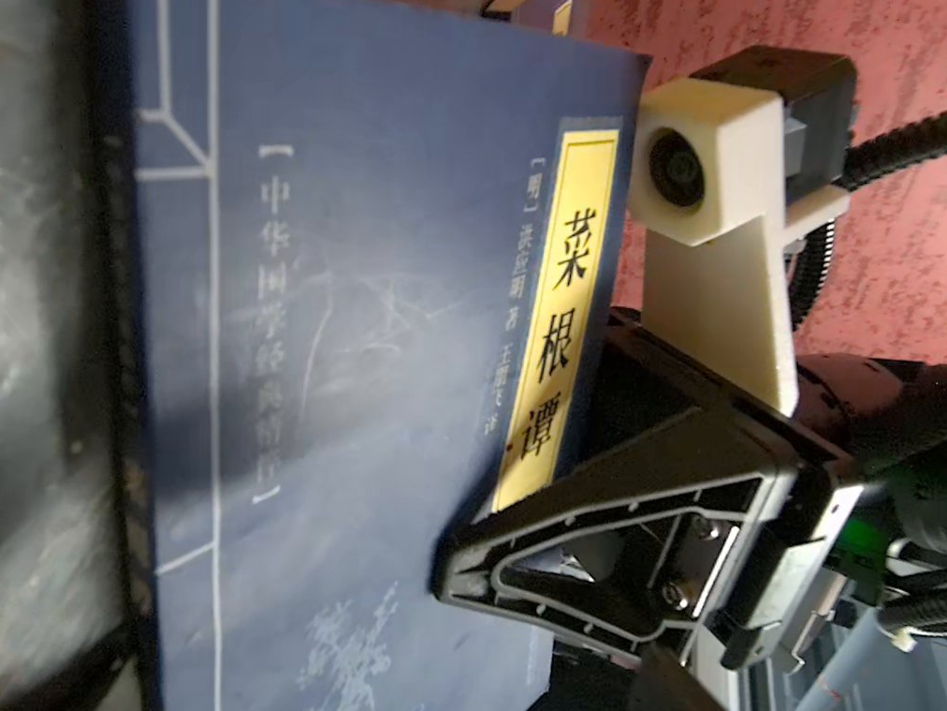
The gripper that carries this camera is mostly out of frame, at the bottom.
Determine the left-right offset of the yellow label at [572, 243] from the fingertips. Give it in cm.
Right: 4.5 cm

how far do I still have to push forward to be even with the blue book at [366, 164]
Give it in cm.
3.1 cm

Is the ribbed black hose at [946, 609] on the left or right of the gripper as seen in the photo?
Right

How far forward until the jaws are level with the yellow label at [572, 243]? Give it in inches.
3.1 in

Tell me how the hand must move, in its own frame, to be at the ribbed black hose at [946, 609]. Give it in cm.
Right: 20.2 cm, down: 9.8 cm, forward: 9.6 cm

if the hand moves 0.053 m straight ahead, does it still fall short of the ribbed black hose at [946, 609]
Yes

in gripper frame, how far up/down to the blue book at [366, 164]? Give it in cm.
Up: 6.6 cm

